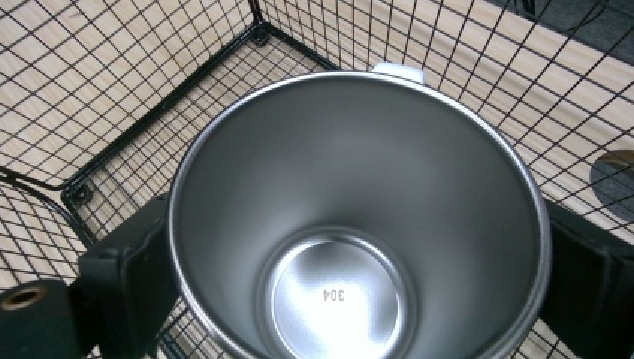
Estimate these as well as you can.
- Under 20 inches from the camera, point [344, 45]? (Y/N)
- Y
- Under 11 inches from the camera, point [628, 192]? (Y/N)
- Y
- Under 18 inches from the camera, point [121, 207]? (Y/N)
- Y
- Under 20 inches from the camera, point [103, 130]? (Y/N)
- Y
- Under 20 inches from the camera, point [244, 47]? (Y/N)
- Y
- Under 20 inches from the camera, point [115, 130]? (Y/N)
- Y
